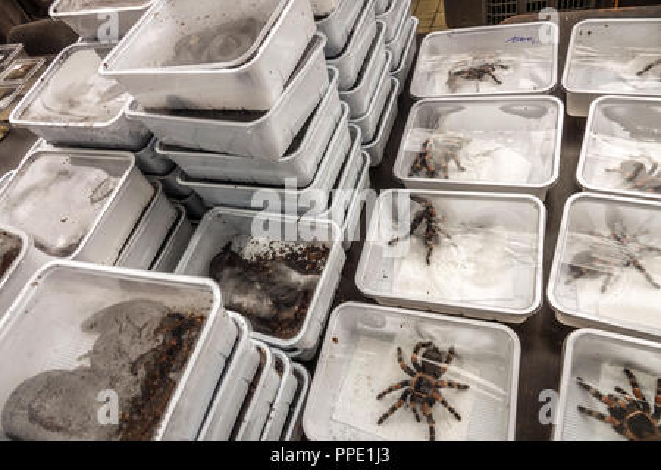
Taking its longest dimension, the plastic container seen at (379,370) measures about 176 mm.
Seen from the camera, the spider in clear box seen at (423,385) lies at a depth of 456 mm.
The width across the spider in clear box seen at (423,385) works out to 66 mm.
